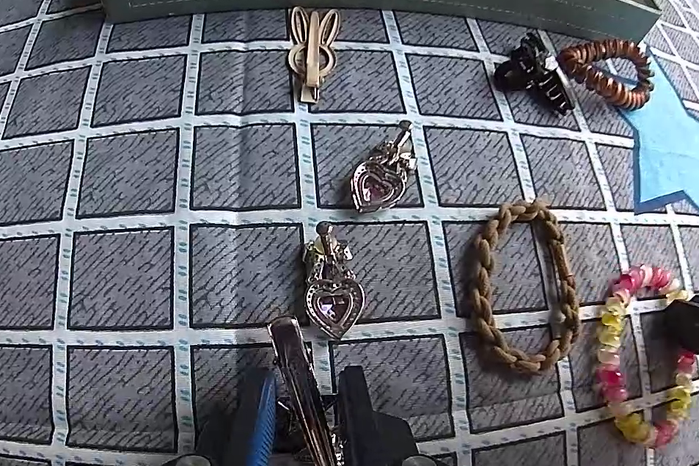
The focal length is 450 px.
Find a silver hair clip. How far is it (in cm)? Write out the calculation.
Location: (382, 177)
Opposite edges: (370, 154), (406, 186)
Size in pixels = √((406 − 370)² + (186 − 154)²) = 48 px
Physical size ≈ 1.7 cm
Distance from the camera = focal length × physical size / size in pixels = 450 × 1.7 / 48 = 15.9 cm
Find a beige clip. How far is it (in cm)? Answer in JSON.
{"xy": [312, 58], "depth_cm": 16.8}
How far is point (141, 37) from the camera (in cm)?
17.3
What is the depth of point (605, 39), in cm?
19.2
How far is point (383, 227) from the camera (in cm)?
15.2
